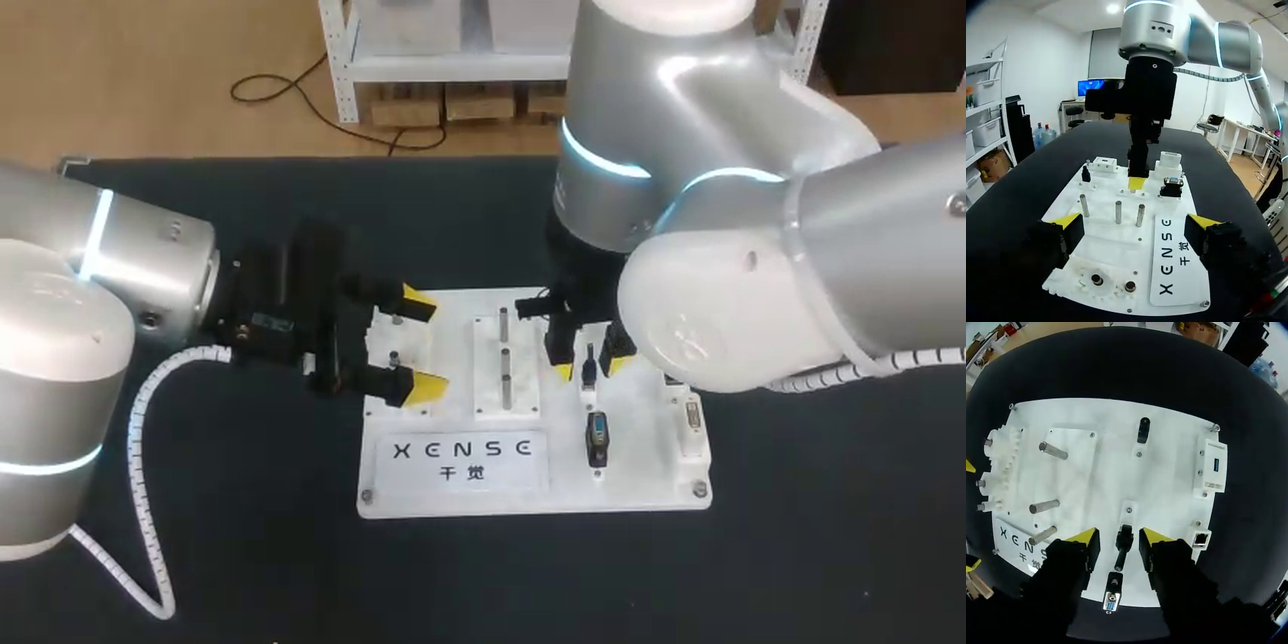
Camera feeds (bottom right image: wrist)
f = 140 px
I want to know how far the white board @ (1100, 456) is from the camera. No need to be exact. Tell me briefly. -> 14 cm, roughly.
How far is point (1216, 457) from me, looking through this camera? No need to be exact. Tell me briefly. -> 11 cm, roughly.
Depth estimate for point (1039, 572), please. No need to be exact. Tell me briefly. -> That's 6 cm.
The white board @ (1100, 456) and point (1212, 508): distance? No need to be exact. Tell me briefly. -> Best guess: 14 cm.
